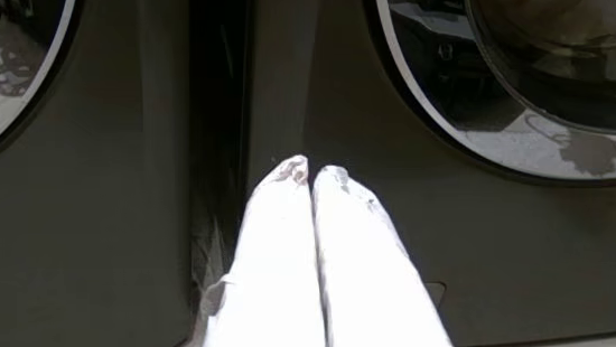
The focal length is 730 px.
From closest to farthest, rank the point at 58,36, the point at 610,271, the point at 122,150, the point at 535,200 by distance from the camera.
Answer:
1. the point at 58,36
2. the point at 122,150
3. the point at 535,200
4. the point at 610,271

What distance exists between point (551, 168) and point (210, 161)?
33.4 centimetres

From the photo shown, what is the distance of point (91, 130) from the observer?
63.1 cm

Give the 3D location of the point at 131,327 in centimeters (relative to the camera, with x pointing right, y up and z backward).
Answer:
(-20.3, -17.5, -81.3)

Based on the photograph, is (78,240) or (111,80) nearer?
(111,80)

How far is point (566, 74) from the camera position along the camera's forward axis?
0.68 m

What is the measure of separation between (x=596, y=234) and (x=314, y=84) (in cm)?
38.5

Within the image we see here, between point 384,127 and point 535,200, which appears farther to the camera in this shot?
point 535,200

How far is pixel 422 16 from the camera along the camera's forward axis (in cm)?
60.1

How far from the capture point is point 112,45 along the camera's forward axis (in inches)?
23.09

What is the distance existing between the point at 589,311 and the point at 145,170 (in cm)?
57.8

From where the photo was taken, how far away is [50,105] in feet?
1.97

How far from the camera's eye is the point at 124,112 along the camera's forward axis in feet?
2.07

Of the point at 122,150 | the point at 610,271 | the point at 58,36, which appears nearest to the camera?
the point at 58,36

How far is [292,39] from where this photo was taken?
61.5 cm

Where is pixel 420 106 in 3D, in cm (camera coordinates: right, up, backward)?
(9.4, 5.7, -65.6)

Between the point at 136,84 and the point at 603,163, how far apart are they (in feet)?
1.47

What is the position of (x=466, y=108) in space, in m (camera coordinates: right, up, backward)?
(0.135, 0.056, -0.665)

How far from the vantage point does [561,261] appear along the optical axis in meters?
0.85

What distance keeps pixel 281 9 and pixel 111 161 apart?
0.20 m

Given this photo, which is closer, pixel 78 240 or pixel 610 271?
pixel 78 240

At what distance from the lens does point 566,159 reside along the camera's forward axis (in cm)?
72.5

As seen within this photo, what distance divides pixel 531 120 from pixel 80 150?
0.40m
